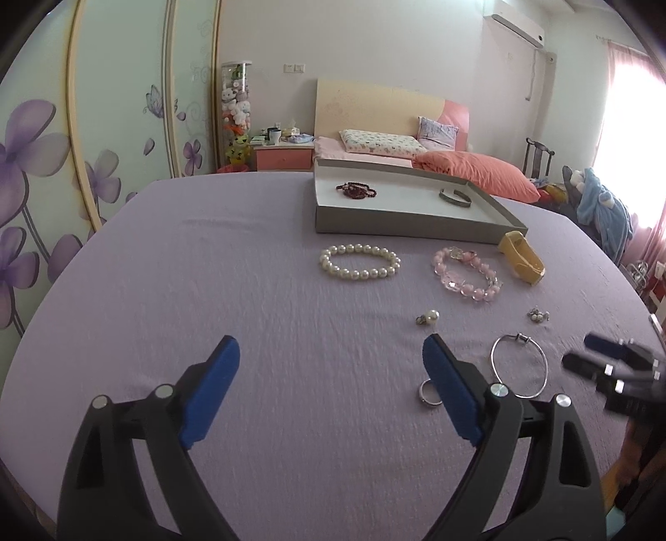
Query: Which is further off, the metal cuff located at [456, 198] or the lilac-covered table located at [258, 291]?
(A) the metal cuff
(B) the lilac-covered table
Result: (A)
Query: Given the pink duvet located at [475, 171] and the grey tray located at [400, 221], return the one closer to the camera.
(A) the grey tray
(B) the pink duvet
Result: (A)
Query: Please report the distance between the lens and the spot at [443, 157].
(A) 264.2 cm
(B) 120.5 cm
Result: (B)
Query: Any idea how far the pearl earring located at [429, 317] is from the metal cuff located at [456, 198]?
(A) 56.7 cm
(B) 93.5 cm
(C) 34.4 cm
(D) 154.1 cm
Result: (C)
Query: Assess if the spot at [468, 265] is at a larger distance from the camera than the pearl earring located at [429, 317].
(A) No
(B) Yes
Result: (B)
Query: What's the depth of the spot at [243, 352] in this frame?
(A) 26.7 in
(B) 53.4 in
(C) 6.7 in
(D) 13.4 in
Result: (C)
